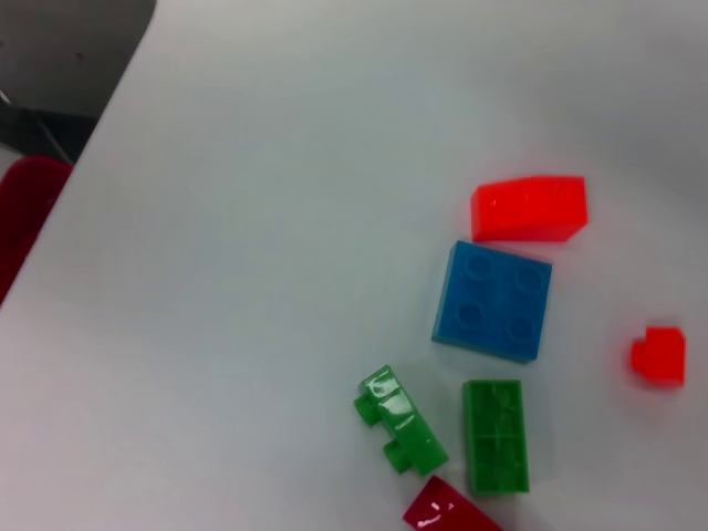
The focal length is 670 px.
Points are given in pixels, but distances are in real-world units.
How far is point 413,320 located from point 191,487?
8.1 centimetres

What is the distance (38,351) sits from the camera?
7.86 inches

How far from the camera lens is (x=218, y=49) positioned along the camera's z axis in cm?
23.0

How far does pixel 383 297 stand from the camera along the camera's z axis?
211 millimetres

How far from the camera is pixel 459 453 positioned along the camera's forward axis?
20.1 cm

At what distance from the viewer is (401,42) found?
0.236m

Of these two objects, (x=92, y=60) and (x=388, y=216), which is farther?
(x=92, y=60)

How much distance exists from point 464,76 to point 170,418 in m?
0.148

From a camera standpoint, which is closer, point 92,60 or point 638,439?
point 638,439

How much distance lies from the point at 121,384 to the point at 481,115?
0.476ft

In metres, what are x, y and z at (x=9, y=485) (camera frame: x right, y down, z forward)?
(-0.098, 0.060, 0.189)

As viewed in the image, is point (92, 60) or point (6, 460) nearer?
point (6, 460)

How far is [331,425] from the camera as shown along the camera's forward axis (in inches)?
7.87

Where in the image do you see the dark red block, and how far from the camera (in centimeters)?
(449, 511), 18.9 centimeters

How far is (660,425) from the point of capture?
0.679ft

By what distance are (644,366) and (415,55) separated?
0.417 ft

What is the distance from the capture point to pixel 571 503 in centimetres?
19.9

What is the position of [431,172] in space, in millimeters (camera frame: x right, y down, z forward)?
(24, -33, 223)
